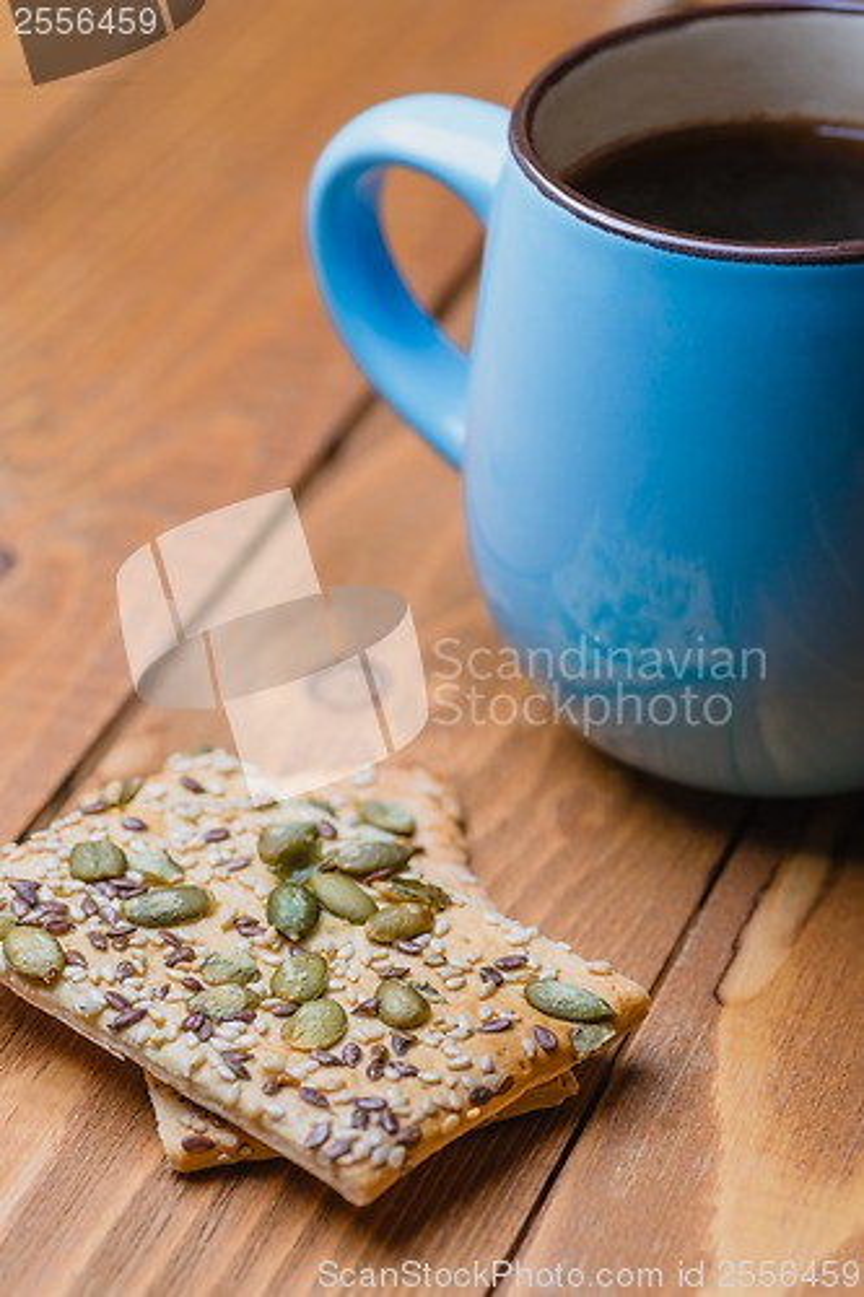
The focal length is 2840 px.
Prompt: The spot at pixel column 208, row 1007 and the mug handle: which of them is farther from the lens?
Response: The mug handle

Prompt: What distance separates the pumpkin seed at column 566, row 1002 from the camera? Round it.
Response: About 37 centimetres

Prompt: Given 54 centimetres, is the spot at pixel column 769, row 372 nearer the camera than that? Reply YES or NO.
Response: YES

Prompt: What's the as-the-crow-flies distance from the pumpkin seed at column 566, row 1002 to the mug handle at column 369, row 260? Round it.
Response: About 12 centimetres

